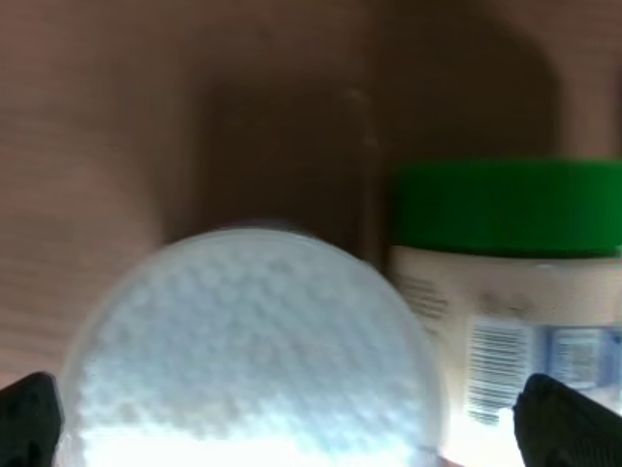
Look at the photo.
Input: What's the lateral misalignment of the round white-lidded container at (252, 384) relative to the jaws (cm)? Tell me briefly.
Output: 0.5cm left or so.
Input: The green-lidded plastic jar on the left side of the tool? Write 1 for yes and 0 for no.
Output: 0
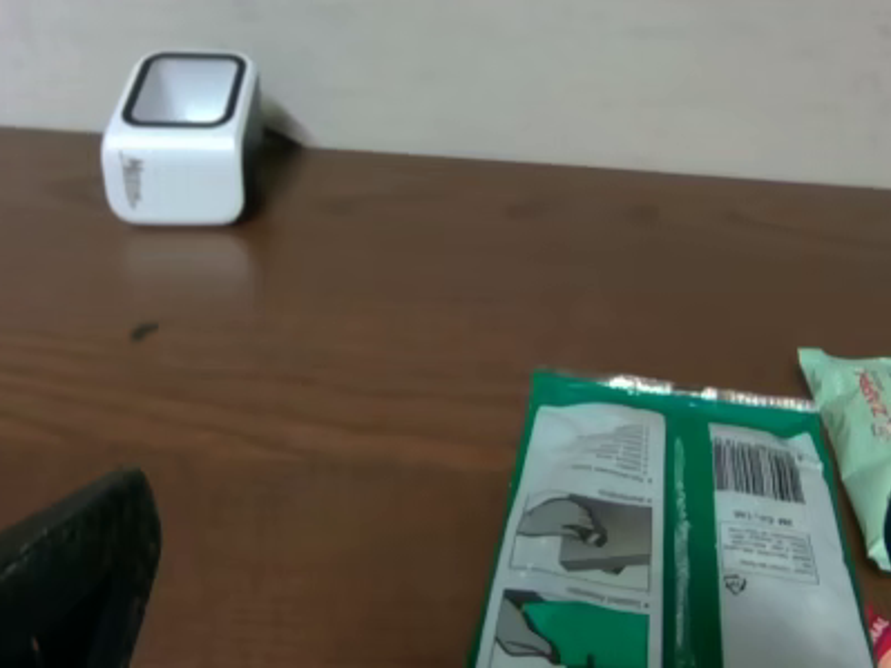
Input: What's the lateral misalignment of the packet at (673, 555) relative to the jaws (cm)? Tell me briefly.
Output: 6.0cm right or so.
